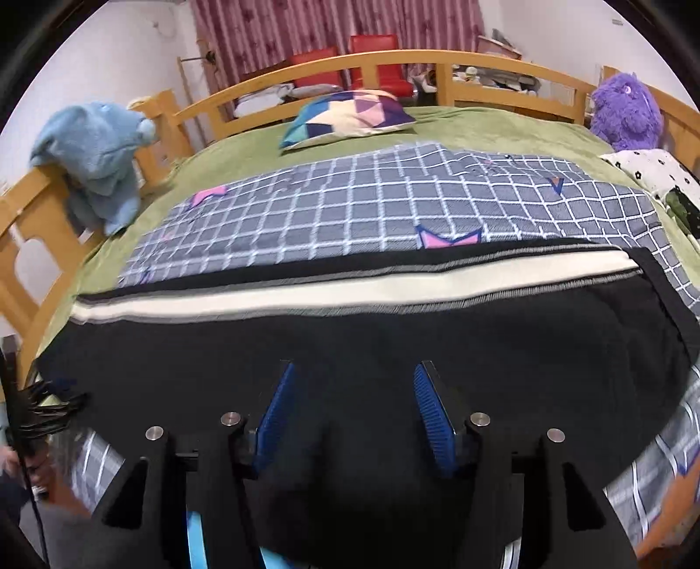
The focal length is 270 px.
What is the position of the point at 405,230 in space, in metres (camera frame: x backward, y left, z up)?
(-0.311, -0.060, 0.082)

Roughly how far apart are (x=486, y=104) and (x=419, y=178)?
2.637 feet

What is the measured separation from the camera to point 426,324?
214 mm

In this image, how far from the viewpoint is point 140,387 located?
0.691 ft

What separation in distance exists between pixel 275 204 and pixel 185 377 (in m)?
0.284

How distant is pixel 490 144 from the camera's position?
515mm

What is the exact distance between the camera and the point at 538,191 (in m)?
0.330

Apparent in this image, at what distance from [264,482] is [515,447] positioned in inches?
6.28

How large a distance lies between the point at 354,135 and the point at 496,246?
542 millimetres

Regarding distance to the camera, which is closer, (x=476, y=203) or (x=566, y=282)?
(x=566, y=282)

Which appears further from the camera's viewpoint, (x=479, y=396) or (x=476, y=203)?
(x=476, y=203)

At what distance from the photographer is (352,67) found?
2.266 ft

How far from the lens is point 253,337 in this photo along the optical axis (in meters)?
0.232

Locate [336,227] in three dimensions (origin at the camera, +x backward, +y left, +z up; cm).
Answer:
(-33.0, 2.3, 8.9)

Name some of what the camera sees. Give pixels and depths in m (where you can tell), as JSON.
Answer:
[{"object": "blue plush toy", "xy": [96, 153]}, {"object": "green bedspread", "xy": [481, 123], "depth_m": 0.632}, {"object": "patterned pillow", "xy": [350, 112], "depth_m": 0.594}, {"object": "purple plush toy", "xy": [626, 110]}, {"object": "grey checked blanket", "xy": [350, 210], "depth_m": 0.347}, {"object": "wooden bed rail", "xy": [394, 59]}]

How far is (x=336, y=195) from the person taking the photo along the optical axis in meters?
0.373

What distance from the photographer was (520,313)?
0.642 ft
